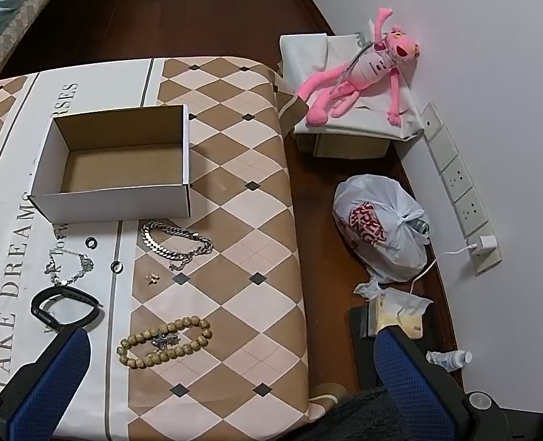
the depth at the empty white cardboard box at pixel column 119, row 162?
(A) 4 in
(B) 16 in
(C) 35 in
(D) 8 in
B
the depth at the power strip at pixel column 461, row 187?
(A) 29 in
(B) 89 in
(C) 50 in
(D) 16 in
A
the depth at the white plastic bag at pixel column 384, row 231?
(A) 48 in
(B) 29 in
B
